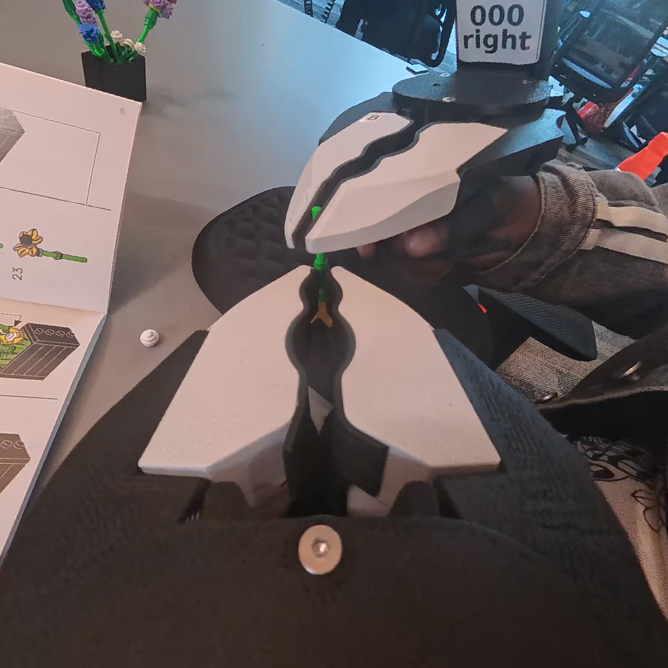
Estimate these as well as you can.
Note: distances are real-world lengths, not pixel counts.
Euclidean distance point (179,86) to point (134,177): 141 mm
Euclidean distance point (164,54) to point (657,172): 3000 mm
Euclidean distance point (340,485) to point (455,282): 144 mm
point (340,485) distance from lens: 168 mm
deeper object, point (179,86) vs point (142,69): point (179,86)
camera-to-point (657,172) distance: 2263 mm
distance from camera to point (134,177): 227 mm
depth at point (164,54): 325 mm
